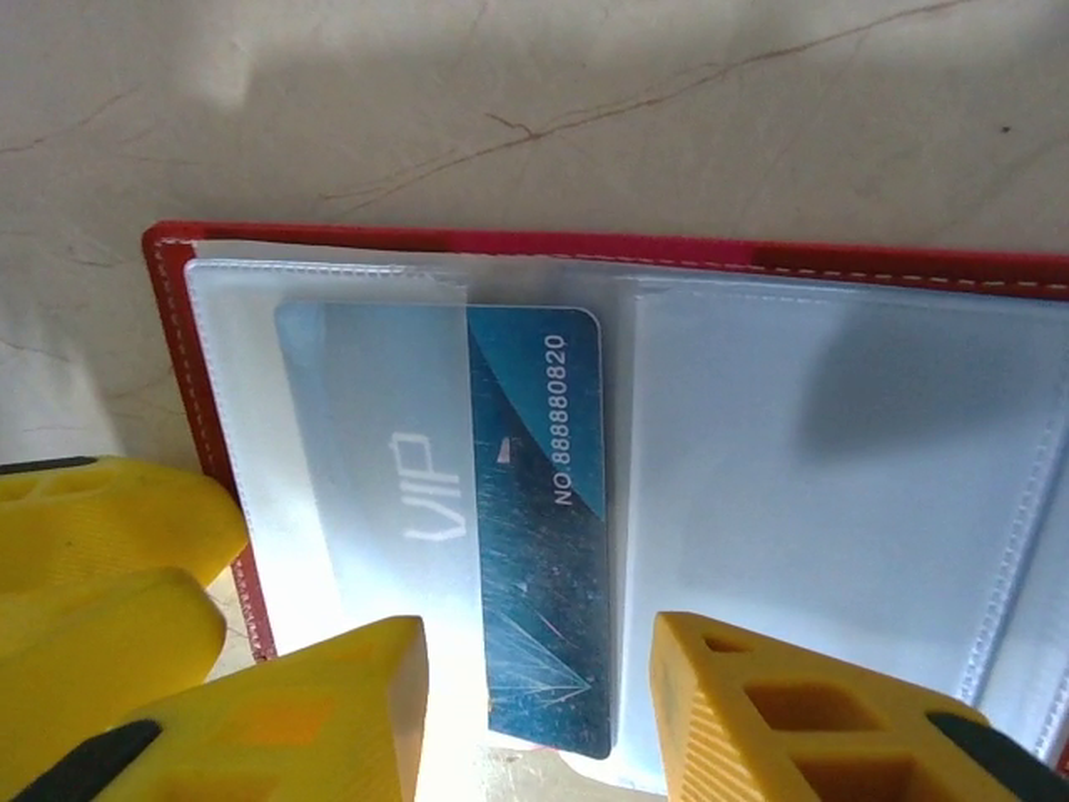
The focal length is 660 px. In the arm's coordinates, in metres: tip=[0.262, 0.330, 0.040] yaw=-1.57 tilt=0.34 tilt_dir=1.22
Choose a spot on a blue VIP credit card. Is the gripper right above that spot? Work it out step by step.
Blue VIP credit card: pixel (526, 502)
Where the gripper would land: (568, 585)
Gap right in the image ≈ -0.007 m
Gap up in the image ≈ 0.015 m
Image right, in the arm's axes = (cos(yaw), sin(yaw)) = (cos(-1.57), sin(-1.57)) = (0.001, -1.000)
Image up, in the arm's axes = (-sin(yaw), cos(yaw)) = (1.000, 0.001)
Move = gap right × image right + gap up × image up = -0.007 × (0.001, -1.000) + 0.015 × (1.000, 0.001) = (0.015, 0.007) m
Goal = tip + move = (0.262, 0.330) + (0.015, 0.007) = (0.277, 0.337) m
Length of the move = √(0.015² + 0.007²) = 0.017 m
Lined up (within 0.02 m)? 0.017 < 0.02, so yes
